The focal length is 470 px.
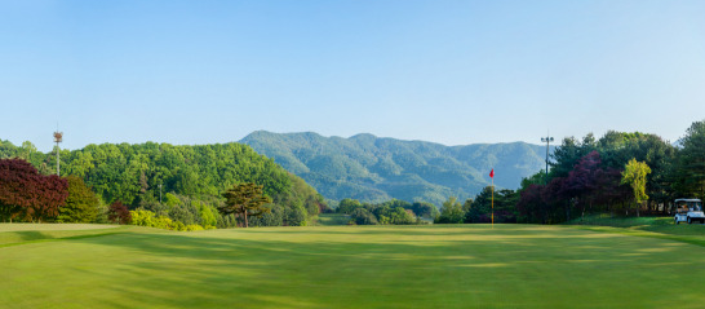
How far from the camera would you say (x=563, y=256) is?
1502 centimetres

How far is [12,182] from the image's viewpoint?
3291 centimetres

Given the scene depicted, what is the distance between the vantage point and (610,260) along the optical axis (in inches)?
553

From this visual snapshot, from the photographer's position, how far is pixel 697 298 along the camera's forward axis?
8.40 m

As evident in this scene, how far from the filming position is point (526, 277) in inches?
421

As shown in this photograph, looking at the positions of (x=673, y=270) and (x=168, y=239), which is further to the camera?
(x=168, y=239)

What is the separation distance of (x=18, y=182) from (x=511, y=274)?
35249 mm

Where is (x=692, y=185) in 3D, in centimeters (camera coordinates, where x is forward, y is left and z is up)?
(4452, -3147, -289)

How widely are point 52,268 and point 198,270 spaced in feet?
11.2

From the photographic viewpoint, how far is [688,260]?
45.2 ft

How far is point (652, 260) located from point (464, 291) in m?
8.38

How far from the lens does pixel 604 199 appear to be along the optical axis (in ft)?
183

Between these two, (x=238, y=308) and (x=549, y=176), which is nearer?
(x=238, y=308)

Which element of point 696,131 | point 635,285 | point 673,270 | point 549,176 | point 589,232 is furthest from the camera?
point 549,176

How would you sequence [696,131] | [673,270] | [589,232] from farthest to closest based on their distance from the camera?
[696,131] → [589,232] → [673,270]

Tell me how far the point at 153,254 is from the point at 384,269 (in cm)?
783

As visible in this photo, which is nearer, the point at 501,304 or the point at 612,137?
the point at 501,304

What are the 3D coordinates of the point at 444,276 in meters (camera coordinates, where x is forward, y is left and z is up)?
(10.76, -2.09, -2.76)

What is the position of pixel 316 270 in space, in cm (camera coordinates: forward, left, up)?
(1154, 88, -286)

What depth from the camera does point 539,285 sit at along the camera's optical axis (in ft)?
31.8

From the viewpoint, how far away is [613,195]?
52263 millimetres

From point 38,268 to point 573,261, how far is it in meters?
14.1

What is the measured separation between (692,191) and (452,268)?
4661 centimetres
